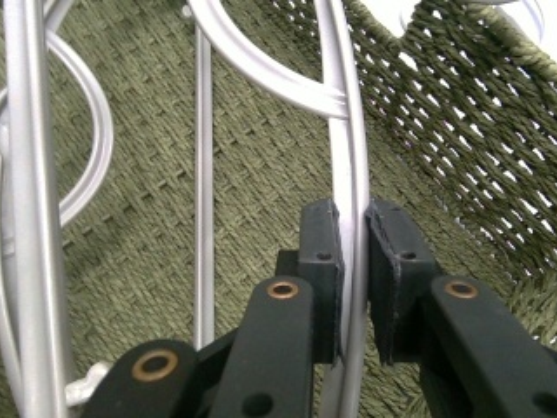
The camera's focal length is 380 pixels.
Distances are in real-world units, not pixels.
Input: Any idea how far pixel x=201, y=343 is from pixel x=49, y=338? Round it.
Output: They're about 12 cm apart.
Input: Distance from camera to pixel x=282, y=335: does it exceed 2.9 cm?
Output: yes
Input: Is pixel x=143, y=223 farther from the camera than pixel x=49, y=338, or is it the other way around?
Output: Pixel x=143, y=223 is further away.
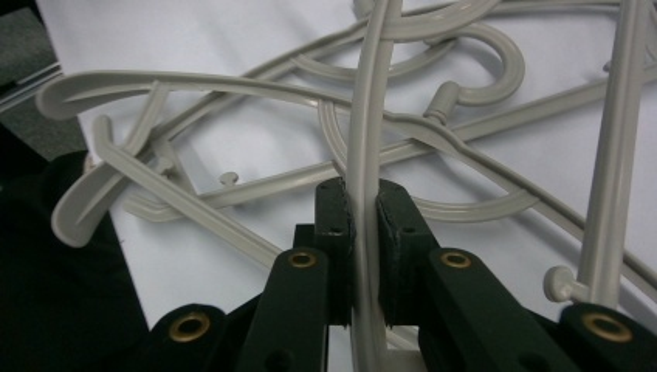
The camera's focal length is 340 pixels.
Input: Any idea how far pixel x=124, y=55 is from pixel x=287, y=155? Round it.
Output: They're about 16 cm apart.
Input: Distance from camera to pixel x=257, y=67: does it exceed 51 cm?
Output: no
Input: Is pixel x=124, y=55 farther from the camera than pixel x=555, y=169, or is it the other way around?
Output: Pixel x=124, y=55 is further away.
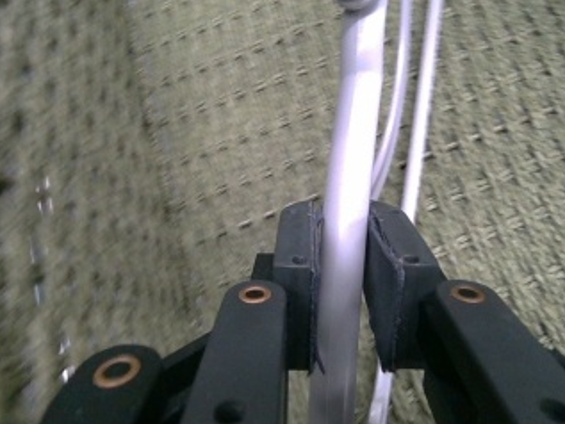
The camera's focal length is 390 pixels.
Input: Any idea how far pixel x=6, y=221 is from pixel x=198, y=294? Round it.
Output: They're about 11 cm apart.
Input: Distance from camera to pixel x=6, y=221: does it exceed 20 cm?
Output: no
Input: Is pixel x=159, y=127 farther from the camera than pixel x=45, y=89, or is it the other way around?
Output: Pixel x=159, y=127 is further away.
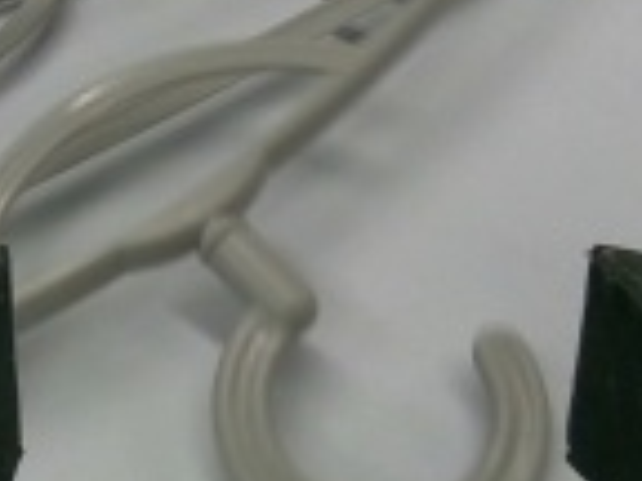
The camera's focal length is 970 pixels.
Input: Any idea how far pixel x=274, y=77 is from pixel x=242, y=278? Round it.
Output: They're about 8 cm apart.
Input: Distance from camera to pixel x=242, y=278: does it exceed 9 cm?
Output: yes
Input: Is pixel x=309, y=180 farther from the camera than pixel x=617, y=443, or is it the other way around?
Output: Pixel x=309, y=180 is further away.
